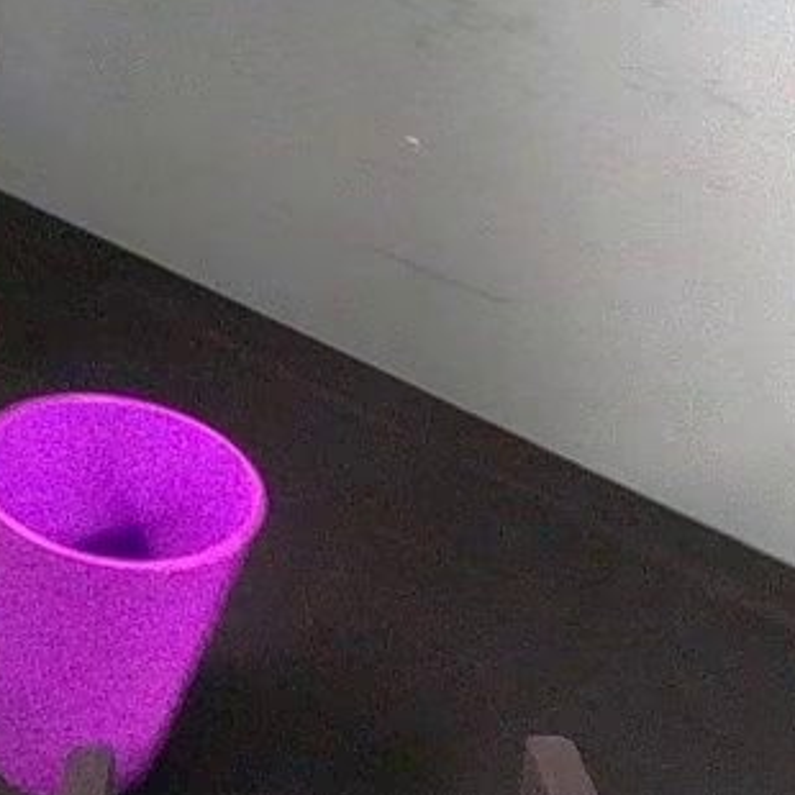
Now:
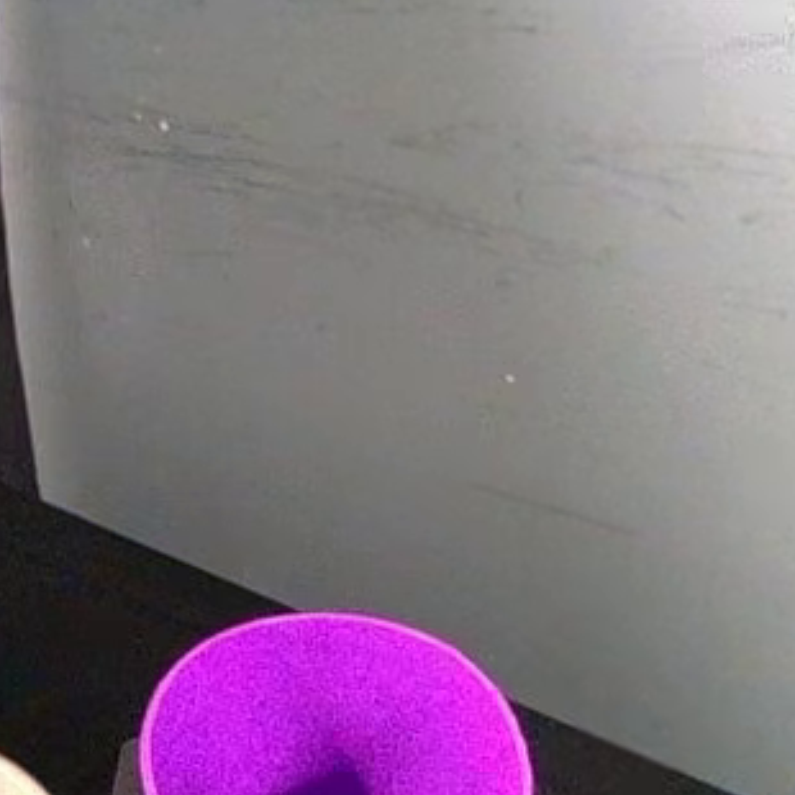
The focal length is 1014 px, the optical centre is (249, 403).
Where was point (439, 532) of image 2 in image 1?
[323, 288]
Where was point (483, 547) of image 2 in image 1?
[362, 306]
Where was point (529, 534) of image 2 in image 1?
[406, 296]
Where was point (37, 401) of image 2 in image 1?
out of view
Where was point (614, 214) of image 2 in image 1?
out of view
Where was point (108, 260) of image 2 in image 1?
out of view
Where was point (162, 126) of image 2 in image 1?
out of view
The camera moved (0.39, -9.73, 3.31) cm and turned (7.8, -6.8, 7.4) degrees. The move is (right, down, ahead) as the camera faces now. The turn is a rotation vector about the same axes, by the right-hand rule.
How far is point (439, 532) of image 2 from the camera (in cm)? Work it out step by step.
Same point in image 1: (323, 288)
Lens distortion: small
Corrected for the turn = (323, 288) rotated by (-7.8, 6.8, -7.4) degrees = (438, 409)
Shift in y = 409 - 532 = -123 px
Pixels from centre = 409 - 403 = 6 px
Depth = (focal length * move down - pixels from centre * move ahead) / shift = (1014 * (-9.73) - 6 * 3.31) / (-123) = (-9866.22 - 19.86) / (-123) = -9886.08 / (-123) = 80.4 cm
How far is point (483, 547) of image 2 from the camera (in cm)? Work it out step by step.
Same point in image 1: (362, 306)
Lens distortion: small
Corrected for the turn = (362, 306) rotated by (-7.8, 6.8, -7.4) degrees = (480, 422)
Shift in y = 422 - 547 = -125 px
Pixels from centre = 422 - 403 = 19 px
Depth = (focal length * move down - pixels from centre * move ahead) / shift = (1014 * (-9.73) - 19 * 3.31) / (-125) = (-9866.22 - 62.89) / (-125) = -9929.11 / (-125) = 79.4 cm
